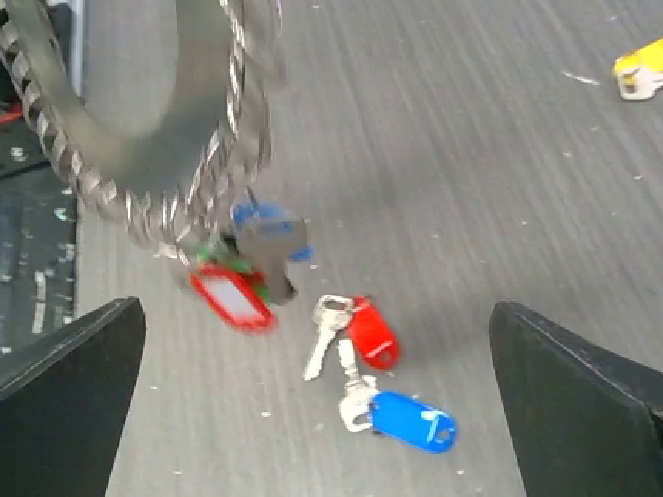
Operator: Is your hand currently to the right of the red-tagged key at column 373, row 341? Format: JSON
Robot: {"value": false}
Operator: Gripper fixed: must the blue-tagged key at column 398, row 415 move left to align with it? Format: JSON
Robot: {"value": true}
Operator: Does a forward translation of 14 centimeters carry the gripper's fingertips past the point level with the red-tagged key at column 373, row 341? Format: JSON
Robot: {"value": true}
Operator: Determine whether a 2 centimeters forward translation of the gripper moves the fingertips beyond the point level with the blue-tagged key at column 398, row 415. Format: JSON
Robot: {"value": false}
